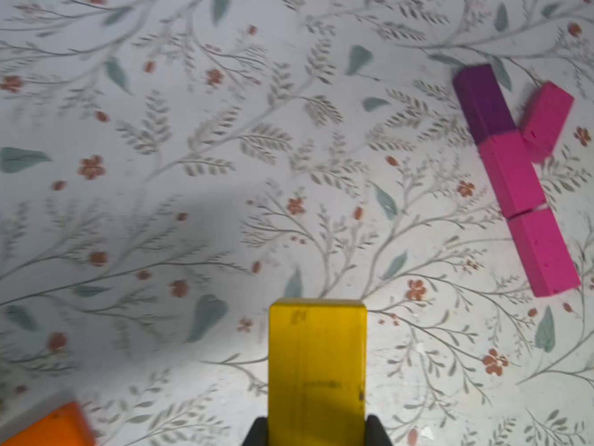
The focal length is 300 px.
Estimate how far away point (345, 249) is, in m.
0.215
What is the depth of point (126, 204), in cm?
20.2
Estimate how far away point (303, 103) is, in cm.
23.1
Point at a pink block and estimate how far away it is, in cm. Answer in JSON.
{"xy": [535, 230], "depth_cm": 22.1}
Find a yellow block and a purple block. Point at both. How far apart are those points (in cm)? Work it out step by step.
Yellow block: pixel (318, 329), depth ≈ 7.5 cm
Purple block: pixel (482, 103), depth ≈ 23.4 cm
Gap across the image ≈ 18.7 cm
Depth gap = 23.4 - 7.5 = 15.9 cm
Total distance = √(gap across the image² + depth gap²) = √(18.7² + 15.9²) = 24.5 cm
